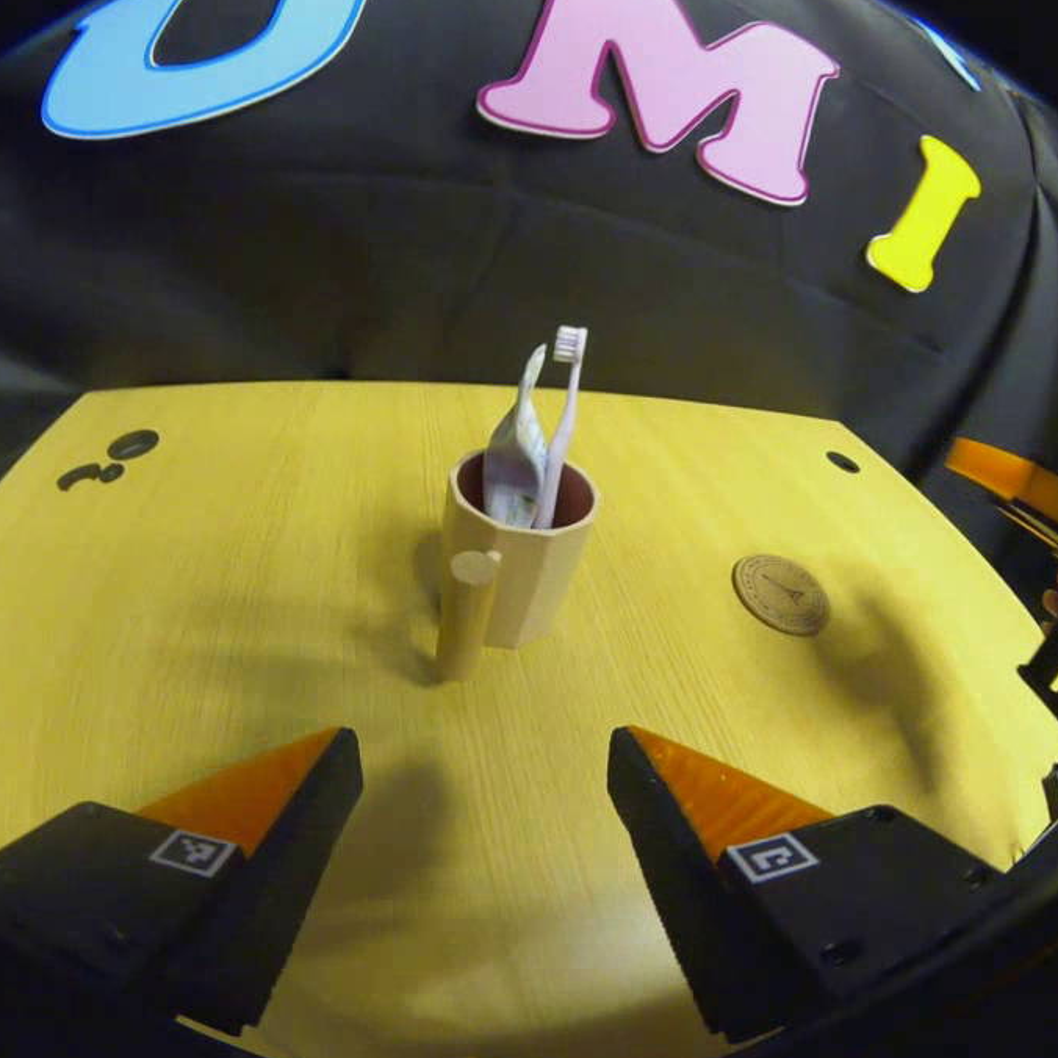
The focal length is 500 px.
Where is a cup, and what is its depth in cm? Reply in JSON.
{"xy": [537, 550], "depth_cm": 22.6}
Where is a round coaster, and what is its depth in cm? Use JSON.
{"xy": [781, 593], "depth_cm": 34.6}
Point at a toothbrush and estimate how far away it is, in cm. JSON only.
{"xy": [551, 476], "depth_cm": 24.4}
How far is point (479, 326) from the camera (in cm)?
46.6
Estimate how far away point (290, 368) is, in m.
0.477
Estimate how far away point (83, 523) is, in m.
0.299
